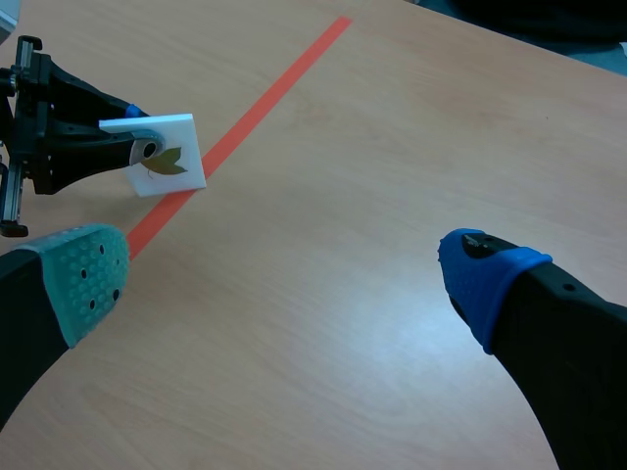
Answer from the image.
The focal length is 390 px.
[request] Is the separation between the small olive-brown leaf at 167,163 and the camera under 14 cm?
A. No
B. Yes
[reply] A. No
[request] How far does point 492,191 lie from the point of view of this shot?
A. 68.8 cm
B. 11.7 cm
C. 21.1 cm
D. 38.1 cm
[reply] D. 38.1 cm
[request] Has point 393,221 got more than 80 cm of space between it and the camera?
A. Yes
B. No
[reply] B. No
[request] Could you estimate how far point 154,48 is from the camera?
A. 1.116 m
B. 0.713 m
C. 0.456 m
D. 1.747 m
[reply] C. 0.456 m
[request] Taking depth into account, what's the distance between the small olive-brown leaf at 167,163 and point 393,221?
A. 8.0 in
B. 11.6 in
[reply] A. 8.0 in
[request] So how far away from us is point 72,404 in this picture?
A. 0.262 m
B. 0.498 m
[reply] A. 0.262 m
